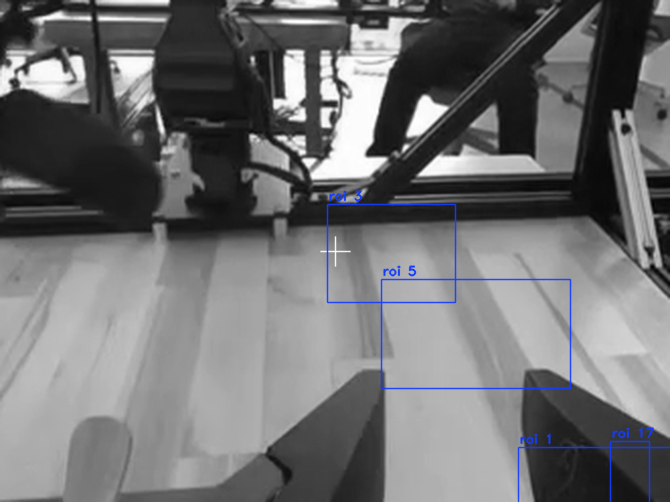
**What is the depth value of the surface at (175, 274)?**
54.6 cm

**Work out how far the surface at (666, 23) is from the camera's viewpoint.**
342.9 cm

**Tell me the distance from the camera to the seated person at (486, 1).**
194.1 cm

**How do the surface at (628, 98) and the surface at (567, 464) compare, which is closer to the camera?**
the surface at (567, 464)

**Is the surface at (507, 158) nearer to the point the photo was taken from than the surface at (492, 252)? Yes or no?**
no

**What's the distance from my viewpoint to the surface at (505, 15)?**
194.1 cm

